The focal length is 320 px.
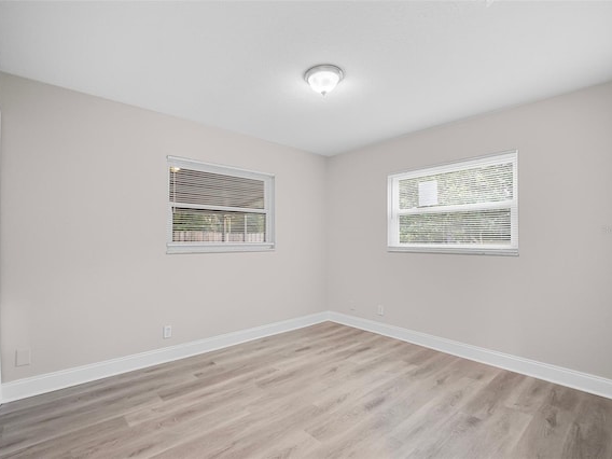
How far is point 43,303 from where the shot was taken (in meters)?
2.57

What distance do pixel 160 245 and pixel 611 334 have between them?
401 centimetres

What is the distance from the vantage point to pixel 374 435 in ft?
6.87

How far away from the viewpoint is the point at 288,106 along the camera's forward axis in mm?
3148

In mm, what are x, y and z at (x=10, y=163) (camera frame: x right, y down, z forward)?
(-2312, -518, 2453)

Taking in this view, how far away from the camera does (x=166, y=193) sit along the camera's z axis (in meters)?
3.29

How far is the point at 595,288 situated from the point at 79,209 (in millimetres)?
4393

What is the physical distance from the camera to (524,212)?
3.10 metres

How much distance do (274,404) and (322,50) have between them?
8.52 ft

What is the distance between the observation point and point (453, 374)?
9.95 ft

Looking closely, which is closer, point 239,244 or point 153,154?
point 153,154

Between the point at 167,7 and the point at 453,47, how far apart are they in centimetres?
183

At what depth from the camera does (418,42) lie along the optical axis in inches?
85.6

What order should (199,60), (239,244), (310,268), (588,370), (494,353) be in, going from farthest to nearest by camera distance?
(310,268) → (239,244) → (494,353) → (588,370) → (199,60)

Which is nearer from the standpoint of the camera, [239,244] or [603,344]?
[603,344]

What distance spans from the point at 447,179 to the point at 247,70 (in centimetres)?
251

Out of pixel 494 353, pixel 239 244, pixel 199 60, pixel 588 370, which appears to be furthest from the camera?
pixel 239 244

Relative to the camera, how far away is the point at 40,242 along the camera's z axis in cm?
256

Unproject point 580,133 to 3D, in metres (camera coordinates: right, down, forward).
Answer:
(2.32, -0.82, 2.83)

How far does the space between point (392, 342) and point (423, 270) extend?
3.06 feet

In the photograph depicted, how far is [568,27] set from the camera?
2.03 m

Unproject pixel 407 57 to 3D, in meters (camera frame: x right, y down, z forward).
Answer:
(0.72, -1.23, 2.34)

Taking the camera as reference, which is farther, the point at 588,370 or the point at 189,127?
the point at 189,127
